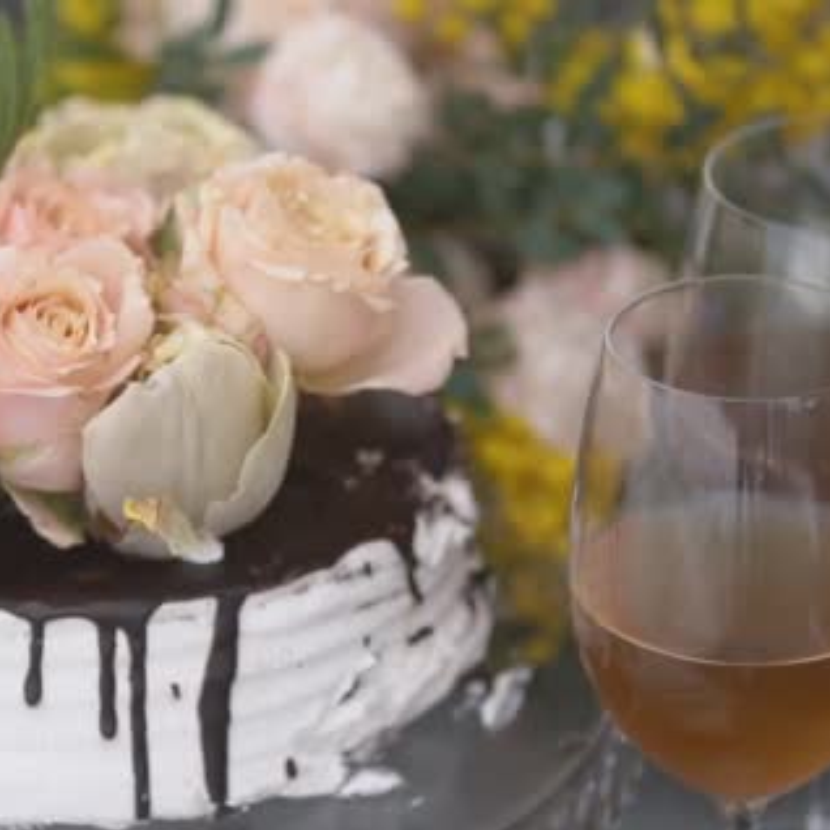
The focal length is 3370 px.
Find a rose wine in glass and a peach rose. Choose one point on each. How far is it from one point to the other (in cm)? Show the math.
Rose wine in glass: at (776, 645), depth ≈ 78.0 cm
Peach rose: at (319, 275), depth ≈ 81.3 cm
Offset across the image ≈ 13.7 cm
Depth offset = 81.3 − 78.0 = 3.3 cm
Total distance = √(offset across the image² + depth offset²) = √(13.7² + 3.3²) = 14.1 cm
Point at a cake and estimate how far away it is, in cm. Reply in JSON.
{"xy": [126, 648], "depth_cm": 80.7}
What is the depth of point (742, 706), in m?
0.79
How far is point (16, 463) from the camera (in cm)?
80.7
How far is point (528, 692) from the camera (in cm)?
88.9
